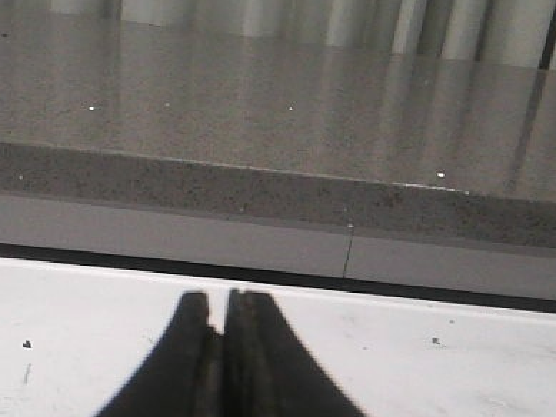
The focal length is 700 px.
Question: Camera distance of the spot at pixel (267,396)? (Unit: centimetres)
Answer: approximately 8.7 cm

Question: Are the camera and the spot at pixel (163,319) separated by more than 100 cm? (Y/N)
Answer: N

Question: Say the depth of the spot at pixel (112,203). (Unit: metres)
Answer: approximately 0.526 m

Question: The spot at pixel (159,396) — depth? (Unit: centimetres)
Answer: approximately 8.6 cm

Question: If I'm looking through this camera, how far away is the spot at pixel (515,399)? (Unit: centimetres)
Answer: approximately 46.4 cm

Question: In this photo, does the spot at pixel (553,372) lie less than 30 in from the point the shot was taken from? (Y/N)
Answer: Y

